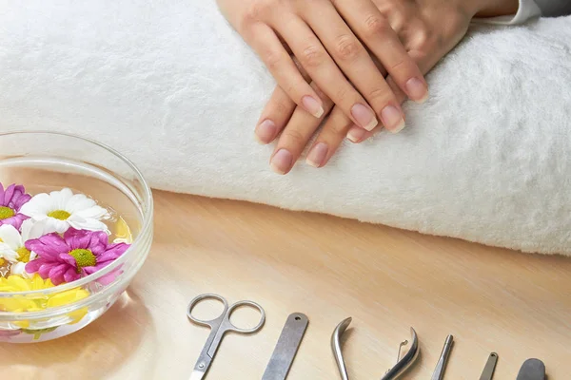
Prompt: how long is the thing, the floating flower near (72, 255)
Answer in a sentence.
Response: I make the floating flower near (72, 255) about 6.5 centimeters.

Prompt: how long is the thing, the white daisy near (66, 211)
Tell me briefly.
Response: Around 5.8 centimeters, longest side.

